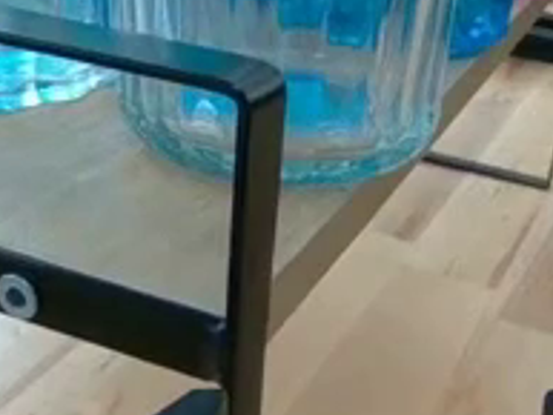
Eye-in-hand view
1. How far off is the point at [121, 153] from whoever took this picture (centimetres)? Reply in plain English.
The camera is separated from the point at [121, 153] by 16.3 centimeters.
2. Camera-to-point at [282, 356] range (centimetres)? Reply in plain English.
In this image, the depth of the point at [282, 356] is roughly 35.7 centimeters.
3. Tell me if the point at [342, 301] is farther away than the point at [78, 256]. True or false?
True.
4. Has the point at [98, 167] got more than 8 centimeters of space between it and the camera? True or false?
True.
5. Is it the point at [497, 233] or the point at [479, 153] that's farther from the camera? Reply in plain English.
As for the point at [497, 233] and the point at [479, 153], the farther away is the point at [479, 153].
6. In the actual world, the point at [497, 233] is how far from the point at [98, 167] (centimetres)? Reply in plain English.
The direct distance between the point at [497, 233] and the point at [98, 167] works out to 32.9 centimeters.
